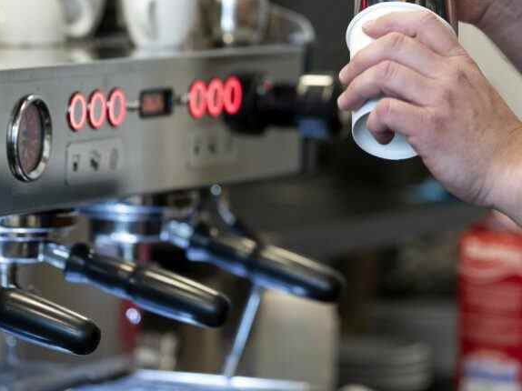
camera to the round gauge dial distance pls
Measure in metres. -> 1.5 m
